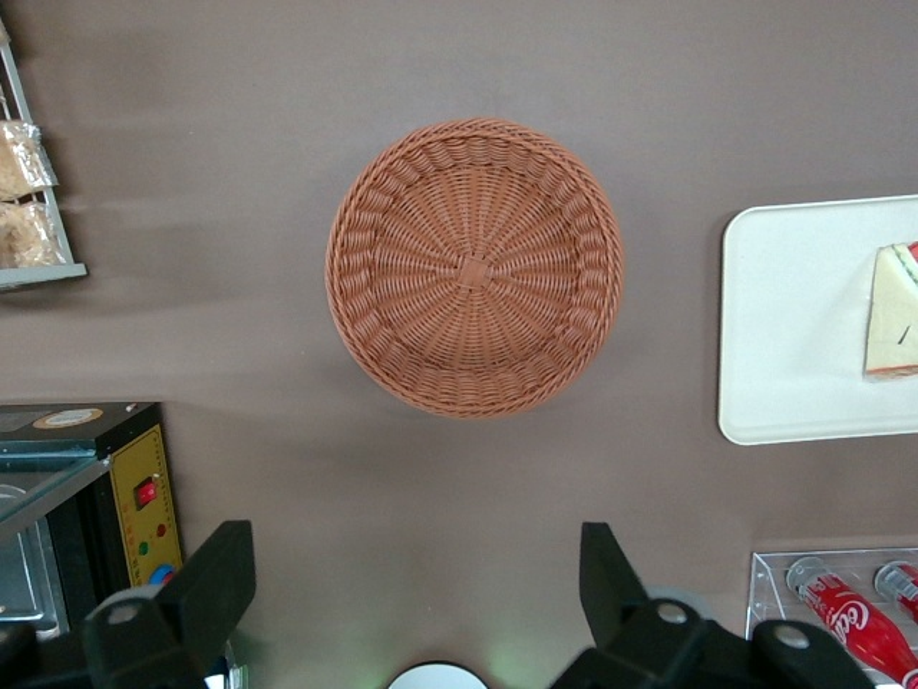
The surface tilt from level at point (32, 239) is 17°.
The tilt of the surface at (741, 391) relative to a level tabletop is 0°.
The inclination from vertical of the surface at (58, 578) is 79°.
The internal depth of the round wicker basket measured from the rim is 1.9 inches.
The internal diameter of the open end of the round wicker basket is 10.8 inches.
